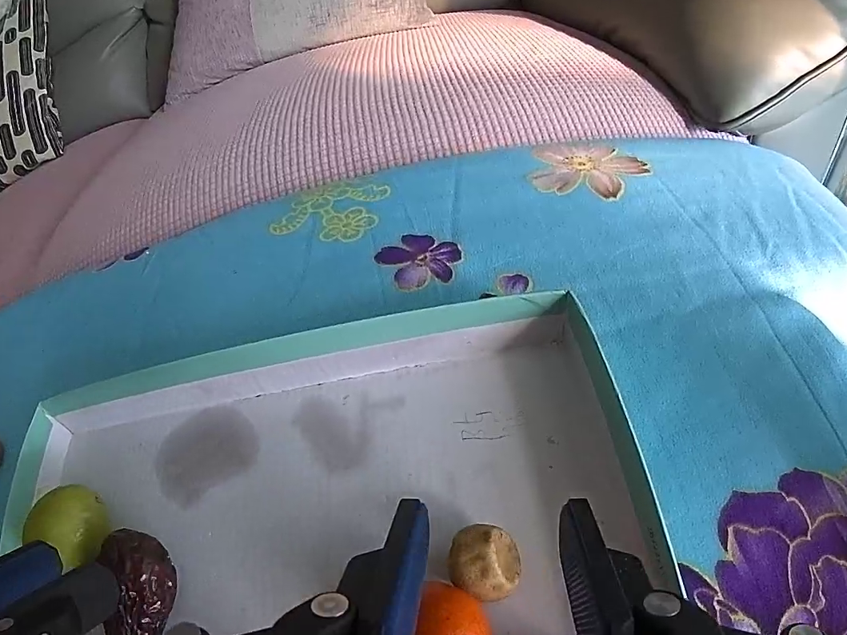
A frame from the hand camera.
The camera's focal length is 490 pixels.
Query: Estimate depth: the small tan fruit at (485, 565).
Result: 14.7 cm from the camera.
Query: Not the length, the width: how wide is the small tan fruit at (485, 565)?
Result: 2.3 cm, roughly.
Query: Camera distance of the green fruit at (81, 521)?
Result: About 15.1 cm.
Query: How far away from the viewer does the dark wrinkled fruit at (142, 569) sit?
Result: It's roughly 14.1 cm from the lens.
